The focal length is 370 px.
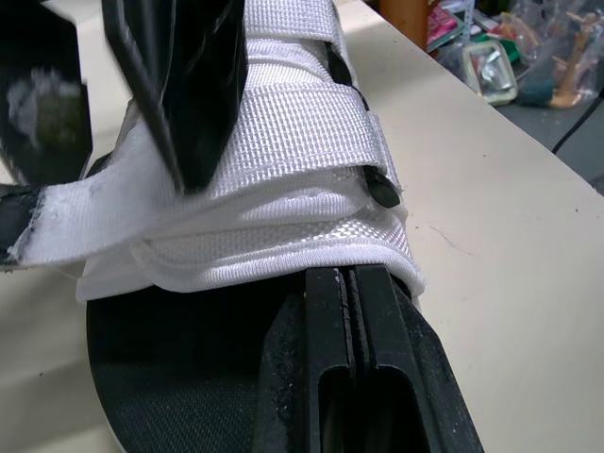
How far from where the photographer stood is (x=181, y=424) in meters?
0.087

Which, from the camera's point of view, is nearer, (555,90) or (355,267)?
(355,267)

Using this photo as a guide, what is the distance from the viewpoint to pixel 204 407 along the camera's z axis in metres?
0.088

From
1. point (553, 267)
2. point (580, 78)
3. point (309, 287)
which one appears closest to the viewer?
point (309, 287)

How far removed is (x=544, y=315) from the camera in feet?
0.332

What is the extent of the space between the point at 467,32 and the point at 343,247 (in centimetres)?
124.0

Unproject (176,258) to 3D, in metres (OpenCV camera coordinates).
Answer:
(-0.029, 0.007, 0.084)

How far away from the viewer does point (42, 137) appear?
0.380 feet

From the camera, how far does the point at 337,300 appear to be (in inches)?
2.75

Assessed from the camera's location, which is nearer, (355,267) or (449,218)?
(355,267)

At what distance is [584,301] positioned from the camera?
4.02 inches

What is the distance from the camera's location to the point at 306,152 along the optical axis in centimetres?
7.8

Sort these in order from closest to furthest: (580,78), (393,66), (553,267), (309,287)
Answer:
1. (309,287)
2. (553,267)
3. (393,66)
4. (580,78)

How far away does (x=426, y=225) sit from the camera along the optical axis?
0.428ft

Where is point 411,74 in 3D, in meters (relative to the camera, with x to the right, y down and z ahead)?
(0.058, -0.082, 0.198)

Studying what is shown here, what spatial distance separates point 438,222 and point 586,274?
0.148 feet

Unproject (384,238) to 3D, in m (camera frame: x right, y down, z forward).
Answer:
(0.019, 0.003, 0.088)

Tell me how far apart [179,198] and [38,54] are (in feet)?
0.284

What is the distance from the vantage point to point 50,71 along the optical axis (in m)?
0.119

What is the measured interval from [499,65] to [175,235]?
122.6cm

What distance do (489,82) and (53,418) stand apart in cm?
122.7

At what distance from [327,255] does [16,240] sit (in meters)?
0.070
